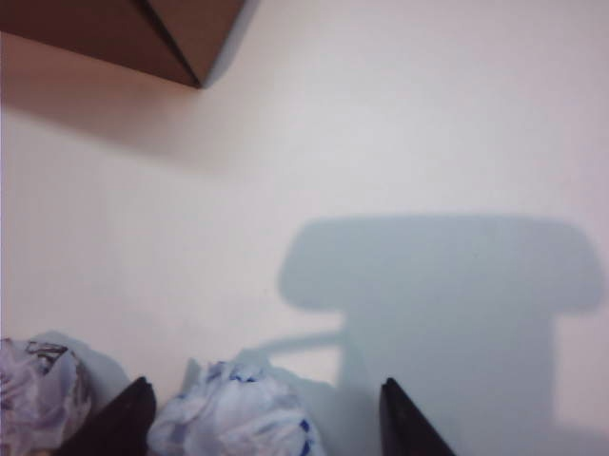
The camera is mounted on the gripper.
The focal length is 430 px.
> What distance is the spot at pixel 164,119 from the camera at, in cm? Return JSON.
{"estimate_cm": 14.3}
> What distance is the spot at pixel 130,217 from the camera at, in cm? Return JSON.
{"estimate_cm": 13.6}
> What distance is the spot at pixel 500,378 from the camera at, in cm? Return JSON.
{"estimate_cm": 10.7}
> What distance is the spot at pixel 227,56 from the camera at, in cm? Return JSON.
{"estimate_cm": 14.4}
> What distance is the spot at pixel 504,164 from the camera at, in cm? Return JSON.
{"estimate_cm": 12.0}
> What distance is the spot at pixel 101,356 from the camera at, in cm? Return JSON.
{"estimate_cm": 12.7}
